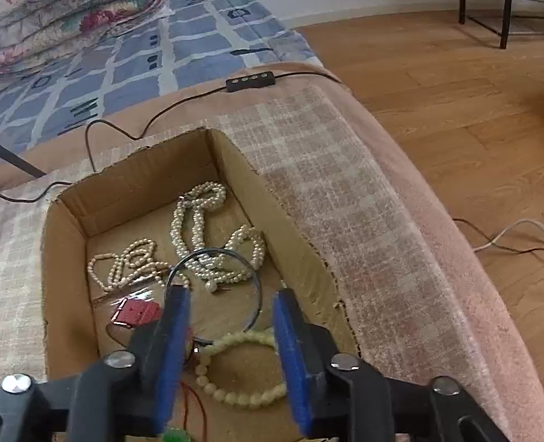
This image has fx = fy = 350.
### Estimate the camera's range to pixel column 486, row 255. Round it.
Somewhere near 60 cm.

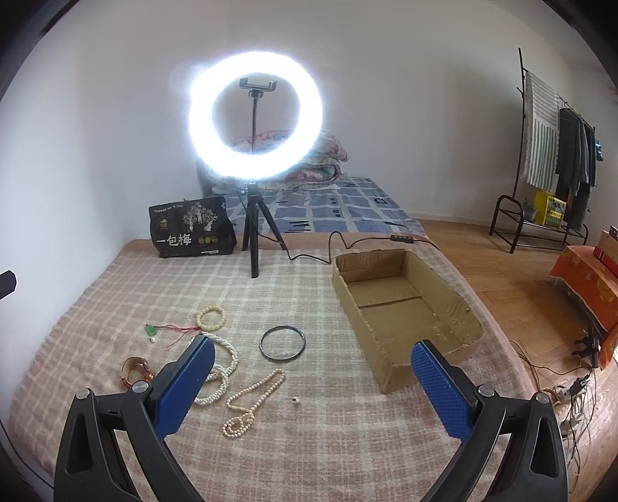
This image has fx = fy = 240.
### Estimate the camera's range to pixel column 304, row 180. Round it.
Somewhere near 119 cm.

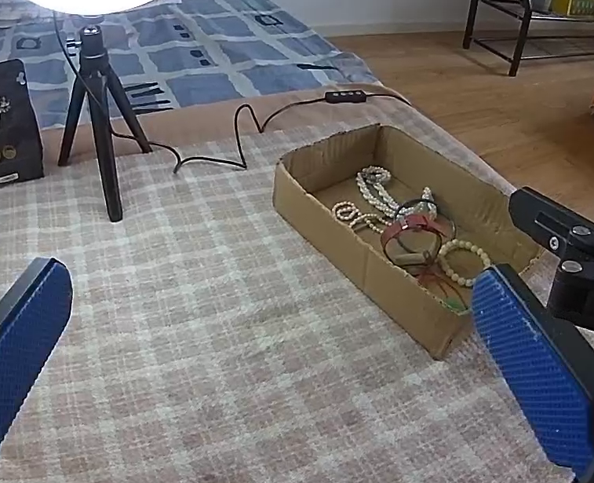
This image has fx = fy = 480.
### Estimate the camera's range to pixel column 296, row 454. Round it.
Somewhere near 33 cm.

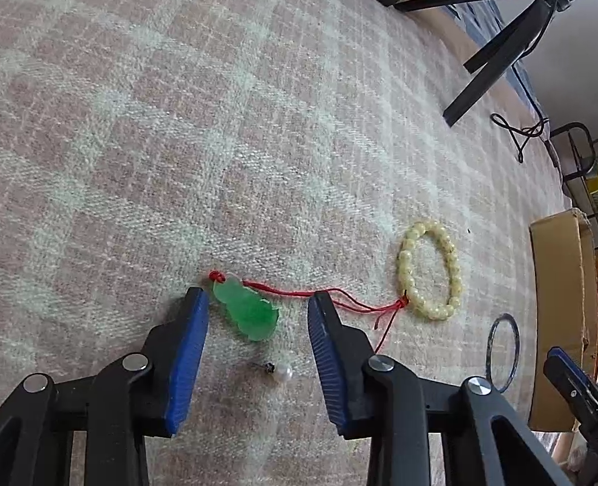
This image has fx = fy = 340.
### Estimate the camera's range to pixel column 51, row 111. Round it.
Somewhere near 9 cm.

